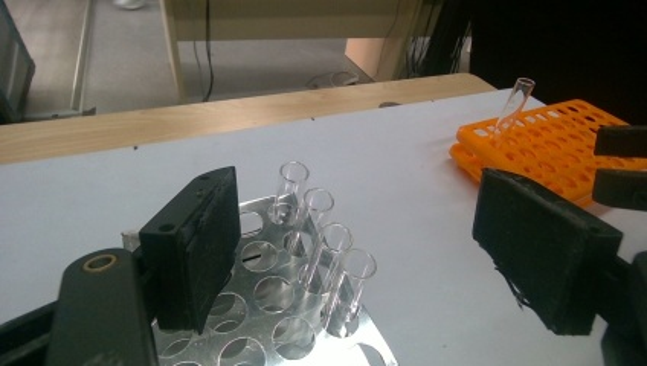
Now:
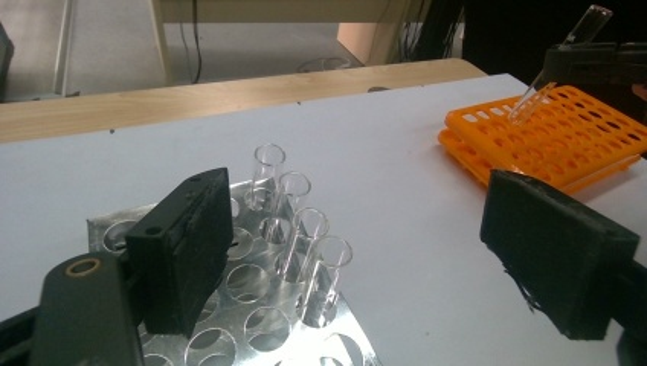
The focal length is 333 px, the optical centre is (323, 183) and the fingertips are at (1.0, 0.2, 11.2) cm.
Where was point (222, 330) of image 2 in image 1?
[250, 339]
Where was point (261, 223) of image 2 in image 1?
[284, 236]
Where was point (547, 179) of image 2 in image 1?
[558, 190]
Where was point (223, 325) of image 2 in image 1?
[252, 334]
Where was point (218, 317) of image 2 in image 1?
[247, 327]
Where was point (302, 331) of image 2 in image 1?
[327, 340]
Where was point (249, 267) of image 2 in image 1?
[273, 279]
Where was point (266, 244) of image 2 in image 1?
[289, 257]
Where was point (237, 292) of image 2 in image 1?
[263, 302]
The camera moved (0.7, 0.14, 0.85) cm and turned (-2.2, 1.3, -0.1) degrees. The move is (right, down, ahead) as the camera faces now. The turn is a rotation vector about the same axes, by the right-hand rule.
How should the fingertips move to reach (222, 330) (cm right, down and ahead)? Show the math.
In image 1: (250, 339)
Lens distortion: small
Without the rotation = (250, 339) rotated by (2.2, -1.3, 0.1) degrees = (243, 324)
Shift in x = 243 − 222 = 21 px
Pixels from centre = 243 − 323 = -80 px
Depth = (focal length × move right − pixels from centre × move ahead) ÷ shift = (333 × 0.7 − (-80) × 0.85) ÷ 21 = (233.1 − (-68)) ÷ 21 = 301.1 ÷ 21 = 14.3 cm
Right of the camera = (x − centre x) × depth ÷ focal length = (222 − 323) × 14.3 ÷ 333 = -4.3 cm
Down from the camera = (y − centre y) × depth ÷ focal length = (330 − 183) × 14.3 ÷ 333 = 6.3 cm
Offset = (right, down, depth) − fingertips = (-4.3, 6.3, 14.3) − (1.0, 0.2, 11.2) = (-5.3, 6.1, 3.1) cm
Would closing now pinch that exact spot? no
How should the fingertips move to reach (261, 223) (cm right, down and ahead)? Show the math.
In image 1: (284, 236)
Lens distortion: small
Without the rotation = (284, 236) rotated by (2.2, -1.3, 0.1) degrees = (276, 223)
Shift in x = 276 − 261 = 15 px
Pixels from centre = 276 − 323 = -47 px
Depth = (focal length × move right − pixels from centre × move ahead) ÷ shift = (333 × 0.7 − (-47) × 0.85) ÷ 15 = (233.1 − (-39.95)) ÷ 15 = 273.05 ÷ 15 = 18.2 cm
Right of the camera = (x − centre x) × depth ÷ focal length = (261 − 323) × 18.2 ÷ 333 = -3.4 cm
Down from the camera = (y − centre y) × depth ÷ focal length = (223 − 183) × 18.2 ÷ 333 = 2.2 cm
Offset = (right, down, depth) − fingertips = (-3.4, 2.2, 18.2) − (1.0, 0.2, 11.2) = (-4.4, 2.0, 7.0) cm
Would closing now pinch that exact spot? no
